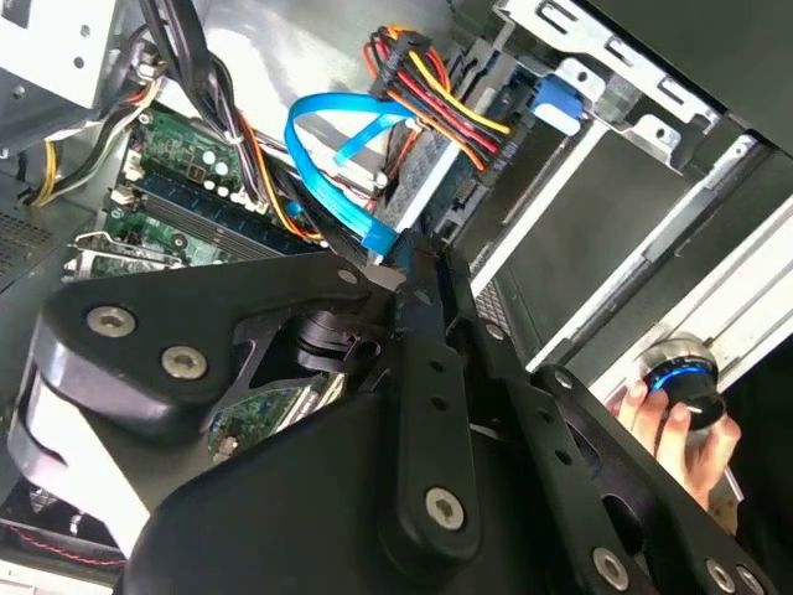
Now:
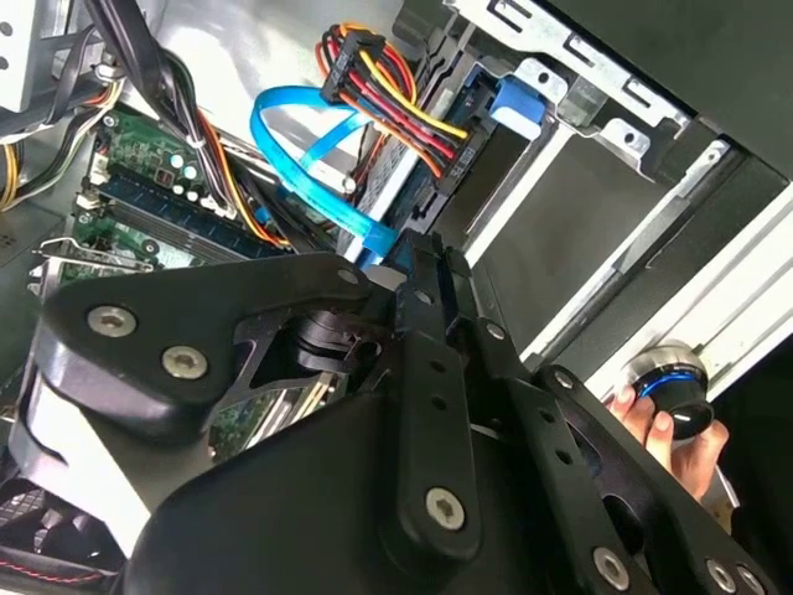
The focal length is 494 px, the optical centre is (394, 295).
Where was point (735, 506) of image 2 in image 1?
[740, 500]
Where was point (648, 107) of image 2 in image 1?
[681, 104]
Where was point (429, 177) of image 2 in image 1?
[470, 170]
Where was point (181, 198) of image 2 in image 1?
[212, 194]
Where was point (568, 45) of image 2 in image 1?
[608, 46]
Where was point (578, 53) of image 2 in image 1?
[617, 54]
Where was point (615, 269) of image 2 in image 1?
[644, 258]
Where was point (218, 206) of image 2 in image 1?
[250, 200]
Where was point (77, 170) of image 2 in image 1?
[110, 166]
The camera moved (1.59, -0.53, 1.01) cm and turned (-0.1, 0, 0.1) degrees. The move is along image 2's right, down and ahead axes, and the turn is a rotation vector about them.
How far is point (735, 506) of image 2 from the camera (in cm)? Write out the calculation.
In image 1: (740, 500)
Lens distortion: small
Corrected for the turn = (740, 500) rotated by (0.1, 0, -0.1) degrees = (740, 498)
Parallax in y = 498 - 506 = -8 px, too small to triangulate
Depth by eye ~ 66.7 cm
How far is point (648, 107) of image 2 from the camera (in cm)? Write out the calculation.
In image 1: (681, 104)
Lens distortion: small
Corrected for the turn = (681, 104) rotated by (0.1, 0, -0.1) degrees = (681, 103)
Parallax in x = 681 - 648 = 33 px
Pixels from centre = 681 - 394 = 287 px
Depth = (focal length * move right - pixels from centre * move ahead) / parallax = (494 * 1.59 - 287 * 1.01) / 33 = (785.46 - 289.87) / 33 = 495.59 / 33 = 15.0 cm
